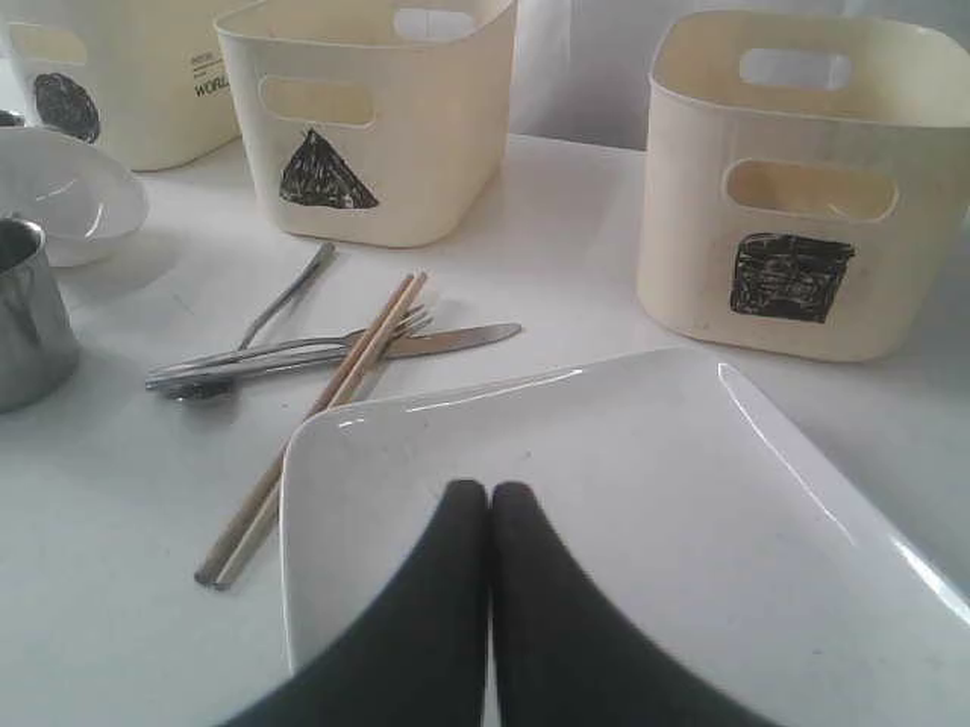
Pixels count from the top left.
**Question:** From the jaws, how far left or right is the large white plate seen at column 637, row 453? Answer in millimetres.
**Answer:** right by 80

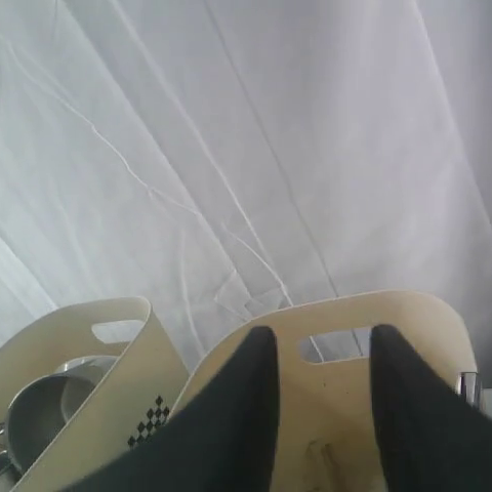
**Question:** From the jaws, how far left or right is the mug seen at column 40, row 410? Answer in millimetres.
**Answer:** left by 234

